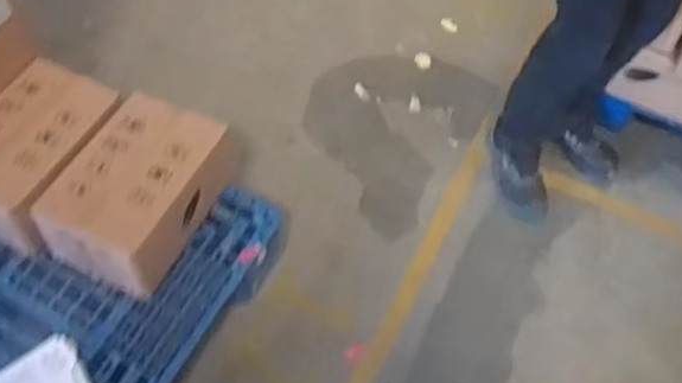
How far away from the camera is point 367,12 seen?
6.956ft

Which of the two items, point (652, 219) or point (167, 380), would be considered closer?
point (167, 380)

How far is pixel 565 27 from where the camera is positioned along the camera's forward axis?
148.4 cm

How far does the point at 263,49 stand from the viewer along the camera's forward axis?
205.9 centimetres

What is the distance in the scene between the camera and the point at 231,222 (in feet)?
5.240

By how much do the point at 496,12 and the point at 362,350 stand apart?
109.0 centimetres

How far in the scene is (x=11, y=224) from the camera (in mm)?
1478

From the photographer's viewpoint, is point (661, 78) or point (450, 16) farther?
point (450, 16)

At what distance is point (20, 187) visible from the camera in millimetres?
1500

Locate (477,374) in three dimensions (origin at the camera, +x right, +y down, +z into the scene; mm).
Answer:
(270, 358, 1539)

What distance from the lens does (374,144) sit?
6.284 feet

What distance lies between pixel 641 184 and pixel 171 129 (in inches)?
47.15

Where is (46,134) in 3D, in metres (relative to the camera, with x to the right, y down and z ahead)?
(-0.621, -0.121, 1.512)

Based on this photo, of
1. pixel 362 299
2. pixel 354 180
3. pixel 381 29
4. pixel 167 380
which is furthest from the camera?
pixel 381 29

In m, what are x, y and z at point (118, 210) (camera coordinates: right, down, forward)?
(-0.446, 0.035, 1.455)

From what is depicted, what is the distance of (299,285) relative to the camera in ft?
5.475

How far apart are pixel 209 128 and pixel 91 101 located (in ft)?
0.997

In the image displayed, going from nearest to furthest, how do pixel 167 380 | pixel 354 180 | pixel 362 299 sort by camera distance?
pixel 167 380
pixel 362 299
pixel 354 180

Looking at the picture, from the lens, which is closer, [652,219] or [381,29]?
[652,219]

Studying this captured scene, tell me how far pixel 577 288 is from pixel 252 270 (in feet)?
2.378

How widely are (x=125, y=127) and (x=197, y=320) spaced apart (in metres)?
0.419

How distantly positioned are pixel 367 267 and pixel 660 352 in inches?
25.03

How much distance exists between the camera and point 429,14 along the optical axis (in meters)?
2.127
